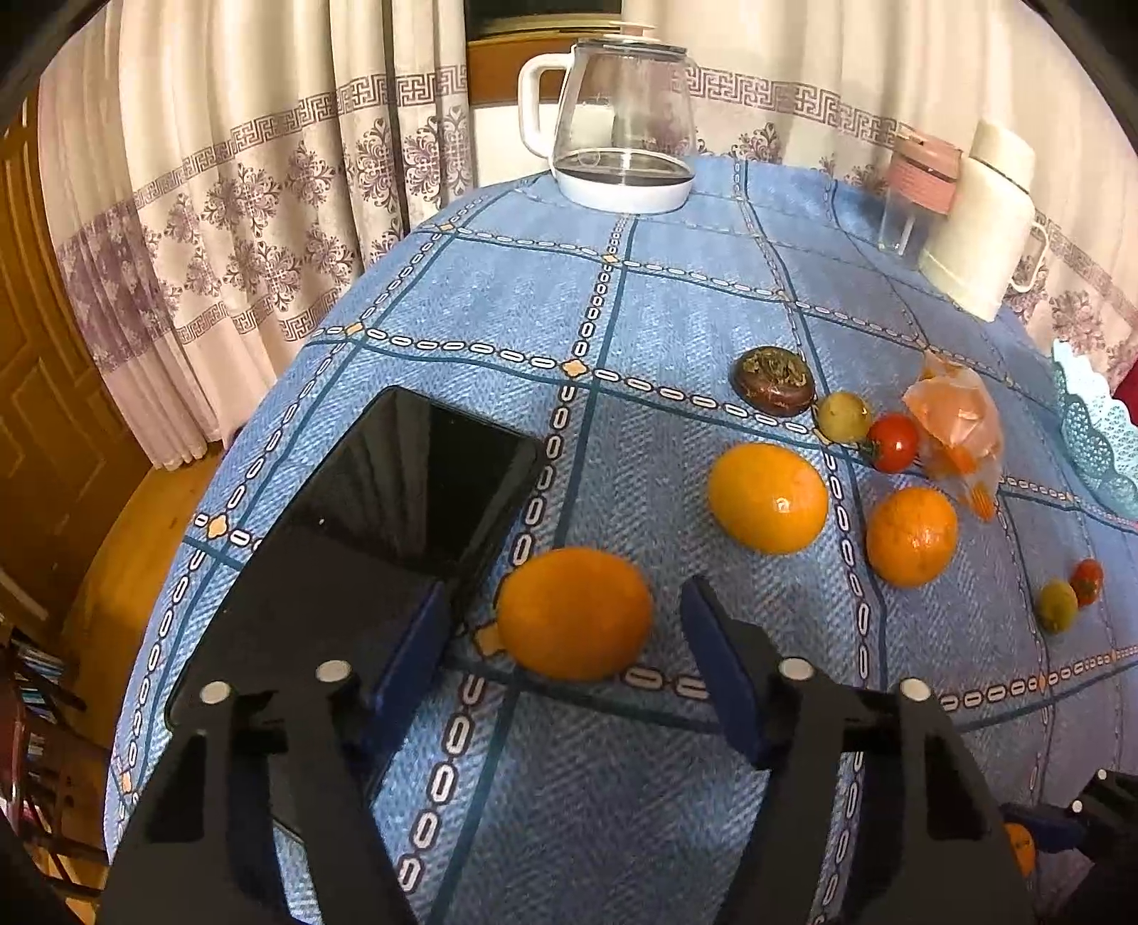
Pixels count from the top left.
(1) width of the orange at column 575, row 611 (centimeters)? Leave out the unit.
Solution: 4.0
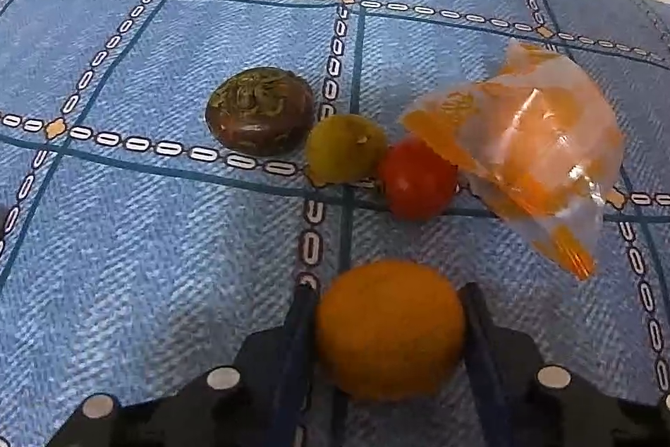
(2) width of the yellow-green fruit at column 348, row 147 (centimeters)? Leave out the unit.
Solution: 2.8
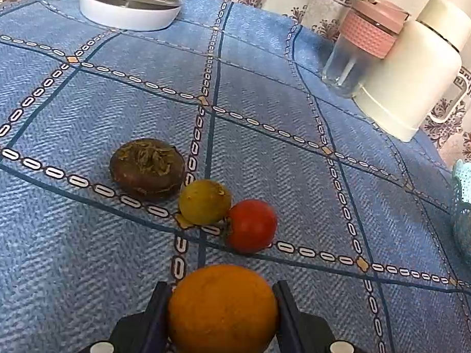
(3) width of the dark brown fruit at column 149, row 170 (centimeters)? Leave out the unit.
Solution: 4.1
